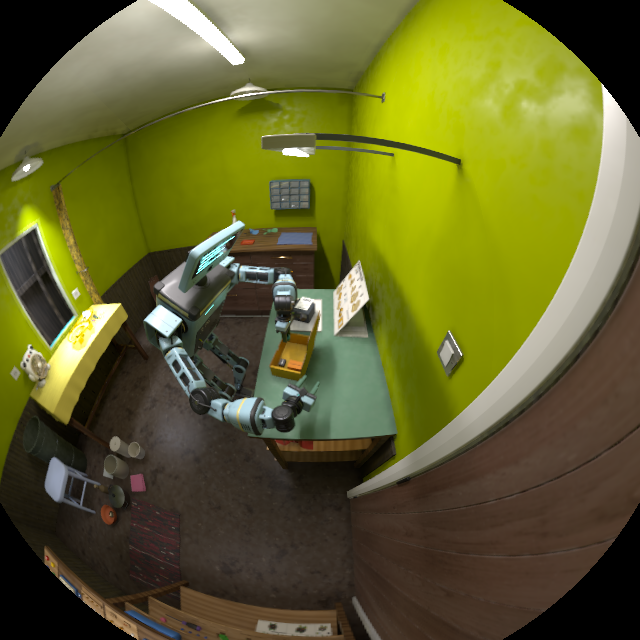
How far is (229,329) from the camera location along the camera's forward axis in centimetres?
236.5

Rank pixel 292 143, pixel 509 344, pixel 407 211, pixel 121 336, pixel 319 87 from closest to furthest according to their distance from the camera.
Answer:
pixel 292 143 → pixel 509 344 → pixel 407 211 → pixel 319 87 → pixel 121 336

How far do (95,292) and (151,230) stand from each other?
1178 mm

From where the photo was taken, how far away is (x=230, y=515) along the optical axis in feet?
3.303

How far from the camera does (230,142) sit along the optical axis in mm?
1638

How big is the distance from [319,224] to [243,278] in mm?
1520

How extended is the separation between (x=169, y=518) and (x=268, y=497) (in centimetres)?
81.7

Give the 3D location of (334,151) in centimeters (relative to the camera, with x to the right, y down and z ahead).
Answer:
(14.6, -169.7, 178.4)

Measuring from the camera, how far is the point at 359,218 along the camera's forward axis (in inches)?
62.27

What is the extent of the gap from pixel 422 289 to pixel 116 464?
98.73 inches

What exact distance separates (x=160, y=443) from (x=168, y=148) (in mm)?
2983

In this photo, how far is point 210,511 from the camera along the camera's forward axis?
3.279 feet

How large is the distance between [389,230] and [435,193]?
43.3 cm

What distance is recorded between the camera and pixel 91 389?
139.8 centimetres

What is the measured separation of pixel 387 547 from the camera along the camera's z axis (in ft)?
1.451

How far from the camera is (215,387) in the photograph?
1270mm

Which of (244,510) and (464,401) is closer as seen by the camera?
(464,401)

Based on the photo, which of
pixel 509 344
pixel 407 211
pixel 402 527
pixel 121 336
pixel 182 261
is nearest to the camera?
pixel 509 344

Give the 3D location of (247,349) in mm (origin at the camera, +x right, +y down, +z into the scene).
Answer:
(-737, 300, 2161)

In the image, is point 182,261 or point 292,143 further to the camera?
point 182,261

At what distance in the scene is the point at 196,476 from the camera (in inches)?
46.54

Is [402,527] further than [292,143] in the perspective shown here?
Yes

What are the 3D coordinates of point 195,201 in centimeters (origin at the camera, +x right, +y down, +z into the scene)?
(-144.0, -137.1, 203.2)
